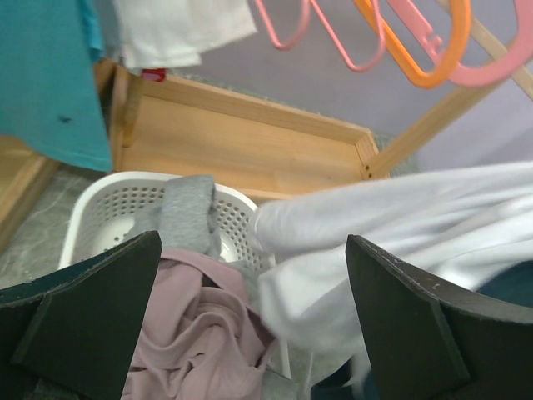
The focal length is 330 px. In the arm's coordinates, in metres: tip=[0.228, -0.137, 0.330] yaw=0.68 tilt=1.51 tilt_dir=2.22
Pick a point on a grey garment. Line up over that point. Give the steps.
Grey garment: at (184, 218)
Where the gripper would land: (160, 327)
Error right in the picture ≈ 0.009 m
Error up in the picture ≈ 0.126 m
Picture right, in the arm's axes = (cos(yaw), sin(yaw)) = (cos(0.68), sin(0.68)) = (0.778, 0.629)
Picture up, in the arm's axes = (-sin(yaw), cos(yaw)) = (-0.629, 0.778)
Move = error right × picture right + error up × picture up = 0.009 × (0.778, 0.629) + 0.126 × (-0.629, 0.778) = (-0.072, 0.104) m
New position = tip + move = (0.228, -0.137) + (-0.072, 0.104) = (0.156, -0.033) m
Distance to move = √((-0.072)² + 0.104²) = 0.126 m
Lined up before moving (within 0.02 m)? 0.126 ≥ 0.02, so no
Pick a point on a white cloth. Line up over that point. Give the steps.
White cloth: at (165, 33)
Where the gripper would land: (160, 327)
Error right in the picture ≈ -0.066 m
Error up in the picture ≈ 0.176 m
Picture right, in the arm's axes = (cos(yaw), sin(yaw)) = (cos(0.68), sin(0.68)) = (0.778, 0.629)
Picture up, in the arm's axes = (-sin(yaw), cos(yaw)) = (-0.629, 0.778)
Move = error right × picture right + error up × picture up = -0.066 × (0.778, 0.629) + 0.176 × (-0.629, 0.778) = (-0.162, 0.095) m
New position = tip + move = (0.228, -0.137) + (-0.162, 0.095) = (0.066, -0.042) m
Distance to move = √((-0.162)² + 0.095²) = 0.188 m
Lined up before moving (within 0.02 m)? 0.188 ≥ 0.02, so no
